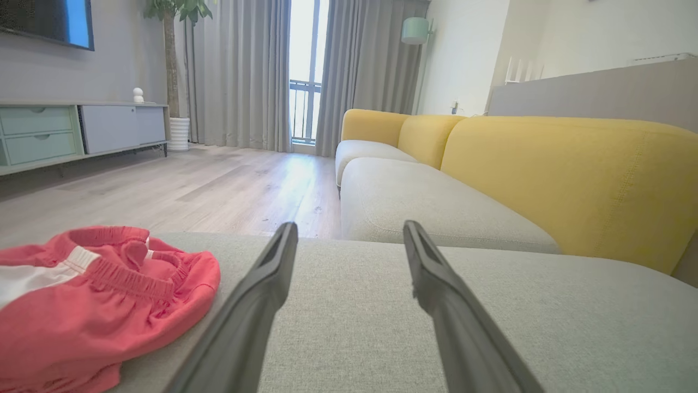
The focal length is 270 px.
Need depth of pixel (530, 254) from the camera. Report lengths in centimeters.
53.6 centimeters

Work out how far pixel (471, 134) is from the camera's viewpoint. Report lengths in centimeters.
138.3 centimeters

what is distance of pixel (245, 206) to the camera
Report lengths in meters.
1.606 meters

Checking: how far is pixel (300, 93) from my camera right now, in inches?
144.5 inches

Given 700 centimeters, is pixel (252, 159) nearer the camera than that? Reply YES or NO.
YES

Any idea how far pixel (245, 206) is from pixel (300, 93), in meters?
2.601 meters

